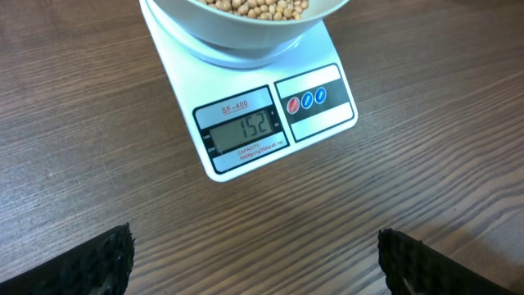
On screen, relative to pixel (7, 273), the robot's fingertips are higher.
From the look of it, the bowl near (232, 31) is 15 centimeters from the camera.
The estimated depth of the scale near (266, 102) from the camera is 22 centimeters.
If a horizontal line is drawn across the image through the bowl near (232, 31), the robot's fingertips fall below it.
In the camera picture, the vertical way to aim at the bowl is up.
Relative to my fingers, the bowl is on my left.
